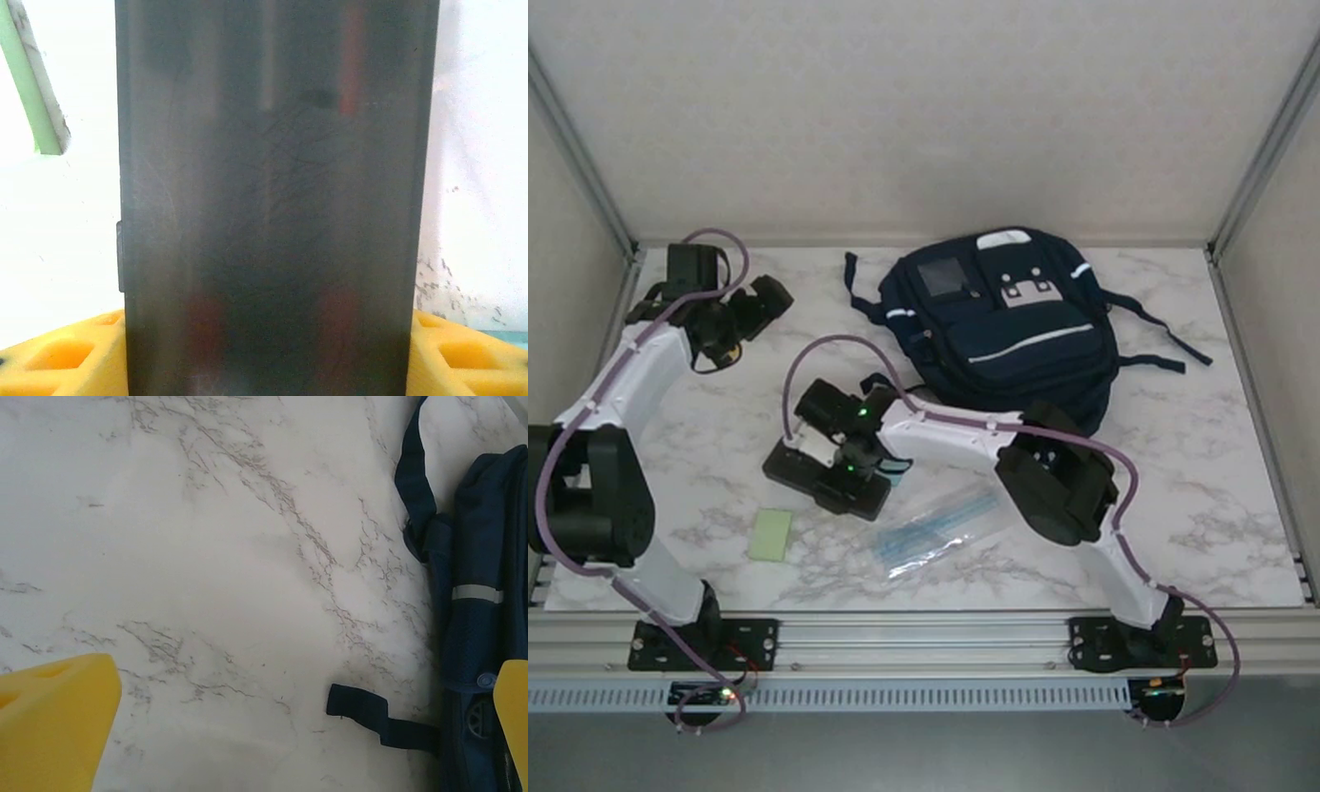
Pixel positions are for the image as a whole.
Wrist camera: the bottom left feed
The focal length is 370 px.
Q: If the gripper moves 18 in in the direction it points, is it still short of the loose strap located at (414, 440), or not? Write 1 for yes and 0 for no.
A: 0
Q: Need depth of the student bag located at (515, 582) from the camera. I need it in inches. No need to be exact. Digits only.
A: 11
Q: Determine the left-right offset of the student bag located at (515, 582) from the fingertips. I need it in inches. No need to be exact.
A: right by 6
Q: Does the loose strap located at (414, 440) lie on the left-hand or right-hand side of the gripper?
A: right
